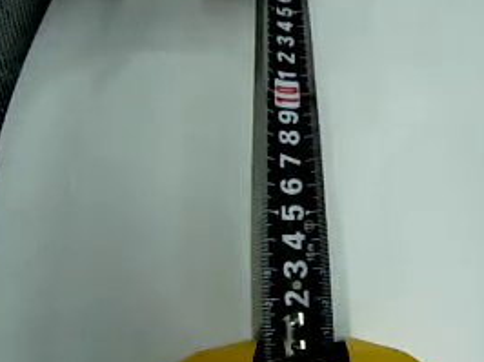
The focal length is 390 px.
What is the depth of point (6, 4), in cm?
19.7
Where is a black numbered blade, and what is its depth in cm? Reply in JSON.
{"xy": [293, 233], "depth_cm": 12.0}
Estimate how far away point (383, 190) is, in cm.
15.3
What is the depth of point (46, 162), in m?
0.16
